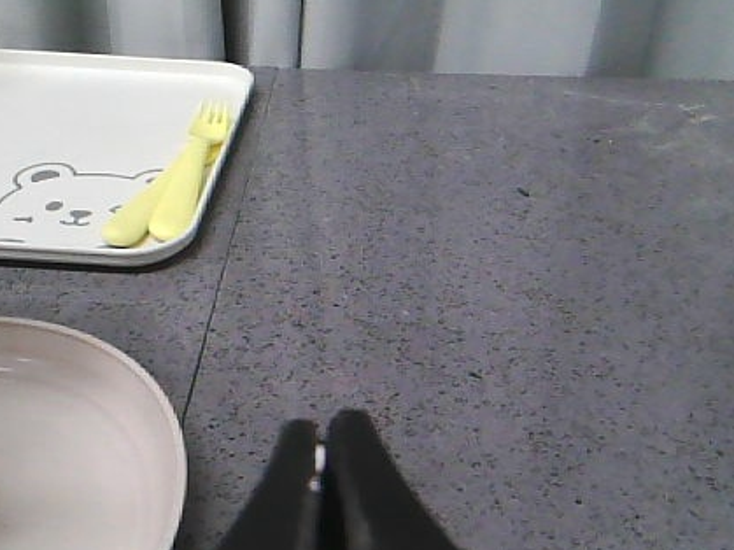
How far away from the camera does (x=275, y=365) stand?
1.270ft

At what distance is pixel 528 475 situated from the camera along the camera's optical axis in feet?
1.120

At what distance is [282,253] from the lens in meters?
0.462

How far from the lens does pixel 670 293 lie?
449 mm

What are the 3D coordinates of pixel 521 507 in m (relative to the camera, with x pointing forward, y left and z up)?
(0.329, -0.057, -0.086)

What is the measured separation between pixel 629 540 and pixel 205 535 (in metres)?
0.151

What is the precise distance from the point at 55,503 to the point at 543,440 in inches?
7.54

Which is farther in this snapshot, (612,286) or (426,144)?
(426,144)

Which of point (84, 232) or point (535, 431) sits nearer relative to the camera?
point (535, 431)

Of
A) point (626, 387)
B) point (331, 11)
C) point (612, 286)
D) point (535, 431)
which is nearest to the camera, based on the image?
point (535, 431)

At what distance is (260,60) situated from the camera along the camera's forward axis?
0.691 metres

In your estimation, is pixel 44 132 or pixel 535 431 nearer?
pixel 535 431

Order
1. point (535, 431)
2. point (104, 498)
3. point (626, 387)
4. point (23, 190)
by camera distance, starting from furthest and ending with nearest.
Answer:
point (23, 190) → point (626, 387) → point (535, 431) → point (104, 498)

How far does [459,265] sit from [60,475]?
228 mm

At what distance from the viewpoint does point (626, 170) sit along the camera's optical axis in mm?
561

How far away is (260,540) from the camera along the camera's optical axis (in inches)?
3.25

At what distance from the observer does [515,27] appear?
0.683m

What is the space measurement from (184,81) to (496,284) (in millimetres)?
319

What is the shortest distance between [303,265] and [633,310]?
166 mm

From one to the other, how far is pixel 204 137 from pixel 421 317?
208mm

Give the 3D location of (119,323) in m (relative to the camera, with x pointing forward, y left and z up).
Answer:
(0.406, 0.118, -0.023)

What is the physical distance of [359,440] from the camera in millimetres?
104

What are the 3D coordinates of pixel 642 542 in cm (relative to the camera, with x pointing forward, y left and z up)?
(31.9, -9.8, -9.5)
